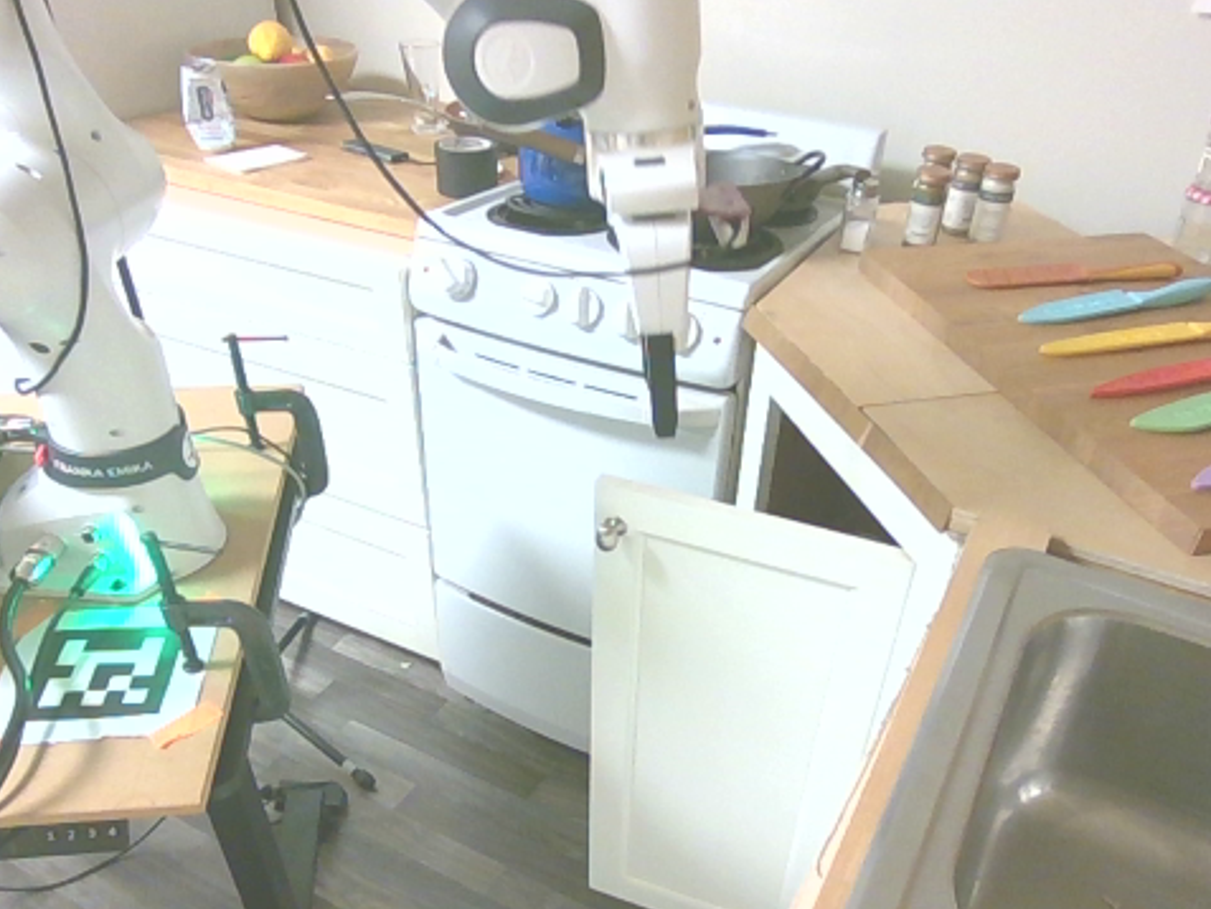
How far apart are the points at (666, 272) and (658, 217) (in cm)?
3.8
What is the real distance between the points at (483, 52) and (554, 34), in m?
0.048
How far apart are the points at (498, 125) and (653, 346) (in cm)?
18.7
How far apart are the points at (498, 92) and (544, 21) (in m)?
0.053
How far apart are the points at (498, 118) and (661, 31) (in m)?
0.122
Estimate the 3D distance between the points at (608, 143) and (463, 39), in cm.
11.5
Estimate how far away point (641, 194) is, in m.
0.668
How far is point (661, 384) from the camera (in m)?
0.773
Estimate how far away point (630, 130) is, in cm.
68.7
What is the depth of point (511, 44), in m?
0.647
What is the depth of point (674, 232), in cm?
67.7
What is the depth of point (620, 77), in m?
0.671
